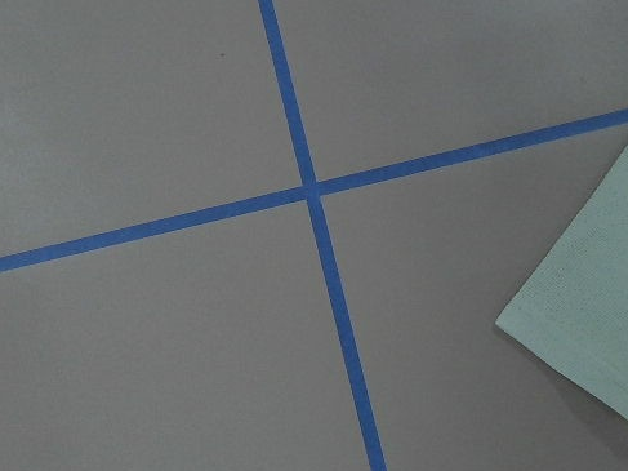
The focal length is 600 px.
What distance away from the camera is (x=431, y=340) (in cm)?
39.3

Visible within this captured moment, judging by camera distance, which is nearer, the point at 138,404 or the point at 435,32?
the point at 138,404

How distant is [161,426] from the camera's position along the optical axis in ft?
1.283

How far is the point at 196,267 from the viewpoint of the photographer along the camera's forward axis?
407mm

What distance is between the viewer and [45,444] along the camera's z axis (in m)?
0.393

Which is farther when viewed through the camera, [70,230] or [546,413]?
[70,230]

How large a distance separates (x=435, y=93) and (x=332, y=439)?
24.6 centimetres

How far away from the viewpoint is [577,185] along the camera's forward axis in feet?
1.333

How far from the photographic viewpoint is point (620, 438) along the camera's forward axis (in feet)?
1.238

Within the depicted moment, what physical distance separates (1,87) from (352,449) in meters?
0.352

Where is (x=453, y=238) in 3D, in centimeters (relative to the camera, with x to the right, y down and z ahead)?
(9.4, 0.2, 40.4)

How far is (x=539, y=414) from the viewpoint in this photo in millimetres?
382

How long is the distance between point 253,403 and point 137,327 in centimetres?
9.3

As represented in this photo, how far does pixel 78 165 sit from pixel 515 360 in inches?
12.80

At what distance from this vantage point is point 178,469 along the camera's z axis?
386mm

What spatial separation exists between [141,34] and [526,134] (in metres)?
0.284

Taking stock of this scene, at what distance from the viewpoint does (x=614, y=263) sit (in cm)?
39.5

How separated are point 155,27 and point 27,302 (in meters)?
0.212

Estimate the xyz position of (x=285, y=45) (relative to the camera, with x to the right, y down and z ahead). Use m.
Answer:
(-0.020, -0.136, 0.432)

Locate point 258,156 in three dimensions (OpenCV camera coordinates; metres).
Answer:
(-0.038, -0.055, 0.419)

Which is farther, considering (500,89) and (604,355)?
(500,89)
